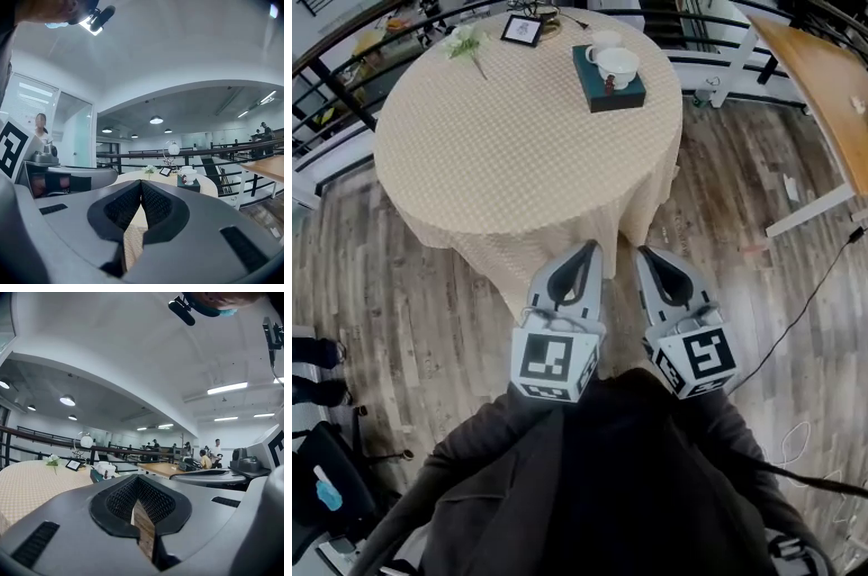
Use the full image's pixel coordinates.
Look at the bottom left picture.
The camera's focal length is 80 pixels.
> please estimate depth for the point at column 164, row 416
A rough figure will do. Reply in plain English.
It's about 9 feet away.
> Are the camera and the cup located at column 104, row 468 separated by more than 1 foot? Return a boolean.
true
> how far apart the point at column 127, row 360 and the point at column 169, row 375
A rough figure will do. Reply in plain English.
Best guess: 6 feet.
> Could you estimate how far the point at column 187, row 469 is from the camera? A rough figure will do. Reply in plain English.
The point at column 187, row 469 sits about 4 feet away.
> Now find how far the point at column 200, row 388 is from the cup located at column 104, row 468. A rough figure will do. Reply in plain English.
The distance is about 14 feet.
> Estimate depth: the point at column 127, row 360. A rough figure will do. Reply in plain English.
The camera is 5 feet from the point at column 127, row 360.
